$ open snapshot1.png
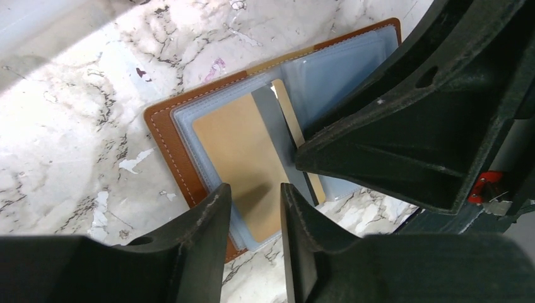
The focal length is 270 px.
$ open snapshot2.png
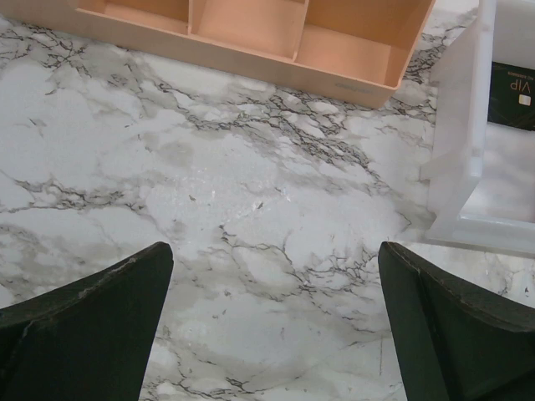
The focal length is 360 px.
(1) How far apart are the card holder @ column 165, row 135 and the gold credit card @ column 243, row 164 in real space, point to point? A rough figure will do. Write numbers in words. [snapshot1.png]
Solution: four centimetres
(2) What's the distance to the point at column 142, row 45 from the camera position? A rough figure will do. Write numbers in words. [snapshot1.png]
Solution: thirteen centimetres
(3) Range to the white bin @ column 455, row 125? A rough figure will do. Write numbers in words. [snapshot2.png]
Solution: twenty-five centimetres
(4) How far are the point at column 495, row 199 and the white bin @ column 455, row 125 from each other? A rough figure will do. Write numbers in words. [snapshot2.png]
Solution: nine centimetres
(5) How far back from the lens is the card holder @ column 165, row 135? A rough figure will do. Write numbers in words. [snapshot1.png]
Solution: fourteen centimetres
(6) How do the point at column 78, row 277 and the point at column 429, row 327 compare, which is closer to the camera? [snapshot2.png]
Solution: the point at column 429, row 327
